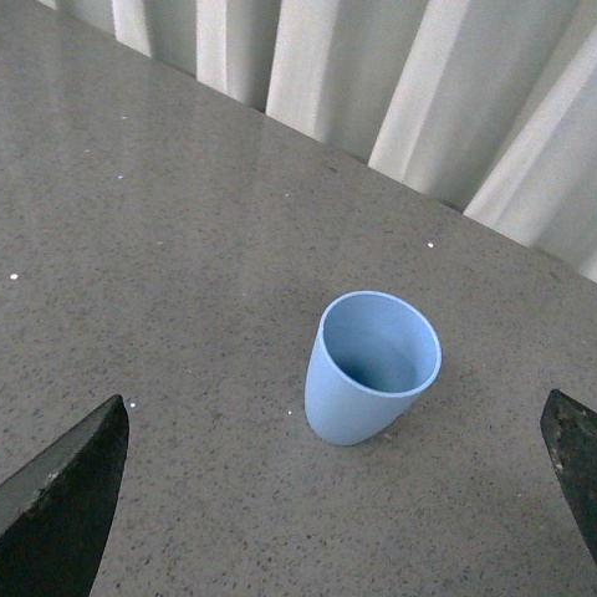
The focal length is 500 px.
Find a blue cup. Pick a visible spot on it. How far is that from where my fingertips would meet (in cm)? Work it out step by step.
Where the fingertips would meet: pixel (325, 410), depth: about 10.2 cm
Blue cup: pixel (377, 353), depth: about 35.6 cm
Forward = object depth - fingertip depth = 35.6 - 10.2 = 25.4 cm
Right of the fingertips: about 6.0 cm
Down from the fingertips: about 1.3 cm
Total distance = sqrt(forward^2 + right^2 + down^2) = sqrt(25.4^2 + 6.0^2 + 1.3^2) = 26.1 cm
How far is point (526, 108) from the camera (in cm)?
51.2
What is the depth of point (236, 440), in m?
0.350
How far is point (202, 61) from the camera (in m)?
0.668
